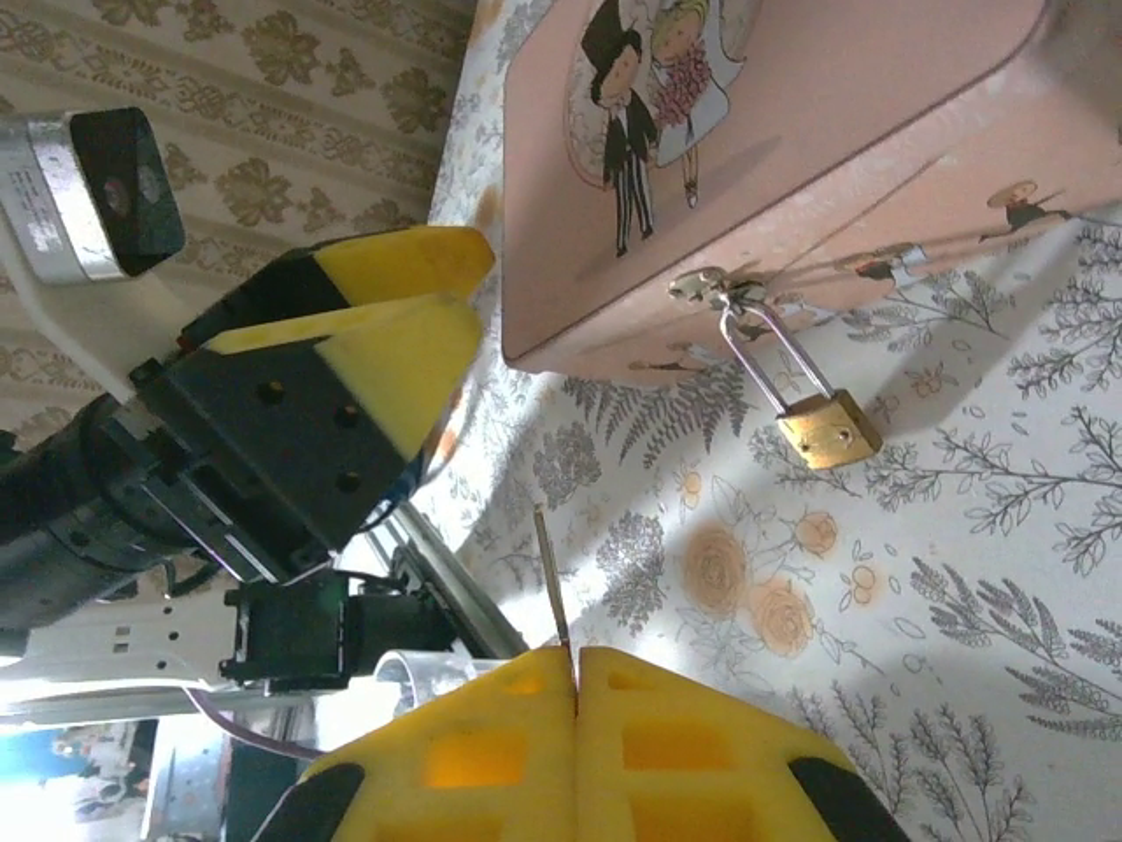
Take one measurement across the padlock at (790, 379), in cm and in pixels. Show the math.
Actual size ≈ 7.6 cm
Edges: (727, 295), (852, 462)
Apparent size = √((852 − 727)² + (462 − 295)²) = 209 px
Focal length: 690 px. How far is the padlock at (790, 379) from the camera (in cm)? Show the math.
Distance = focal length × actual size ÷ apparent size = 690 × 7.6 ÷ 209 = 25.1 cm
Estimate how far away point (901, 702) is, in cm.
23.1
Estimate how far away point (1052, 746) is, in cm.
19.3
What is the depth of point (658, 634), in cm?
33.5
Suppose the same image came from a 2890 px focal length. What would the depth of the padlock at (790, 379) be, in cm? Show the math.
Distance = focal length × actual size ÷ apparent size = 2890 × 7.6 ÷ 209 = 105.1 cm
